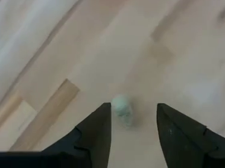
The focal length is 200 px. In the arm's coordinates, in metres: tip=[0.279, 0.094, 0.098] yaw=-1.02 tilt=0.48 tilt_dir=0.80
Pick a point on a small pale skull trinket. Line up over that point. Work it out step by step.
Small pale skull trinket: pixel (122, 111)
Where the gripper would land: (139, 106)
Error right in the picture ≈ -0.017 m
Error up in the picture ≈ -0.005 m
Picture right, in the arm's axes = (cos(yaw), sin(yaw)) = (cos(-1.02), sin(-1.02)) = (0.523, -0.852)
Picture up, in the arm's axes = (-sin(yaw), cos(yaw)) = (0.852, 0.523)
Move = error right · picture right + error up · picture up = -0.017 · (0.523, -0.852) + (-0.005) · (0.852, 0.523) = (-0.013, 0.012) m
Target = tip + move = (0.279, 0.094) + (-0.013, 0.012) = (0.266, 0.106) m
Length of the move = √((-0.013)² + 0.012²) = 0.018 m
Lined up to begin with (within 0.02 m)? 0.018 < 0.02, so yes
